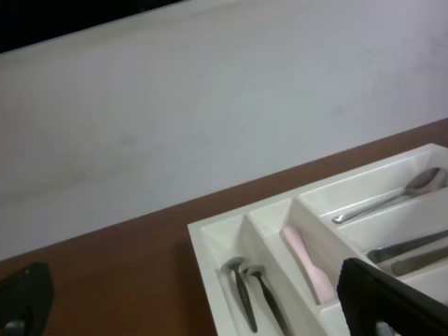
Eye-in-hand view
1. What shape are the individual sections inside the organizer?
They are long, narrow and roughly rectangular.
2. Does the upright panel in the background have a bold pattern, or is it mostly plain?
It is mostly plain, with no bold pattern.
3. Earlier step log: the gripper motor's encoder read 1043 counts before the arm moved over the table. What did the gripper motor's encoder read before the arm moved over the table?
It read 1043 counts.
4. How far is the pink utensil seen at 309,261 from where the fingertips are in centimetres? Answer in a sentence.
The pink utensil seen at 309,261 is 35.2 cm away.
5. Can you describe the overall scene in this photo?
A white divided tray holding several utensils sits on a dark brown surface, with a plain pale panel or wall behind it. Most of the utensils are dark or metallic, and one is pink. Dark gripper fingers show at the lower left and lower right edges.
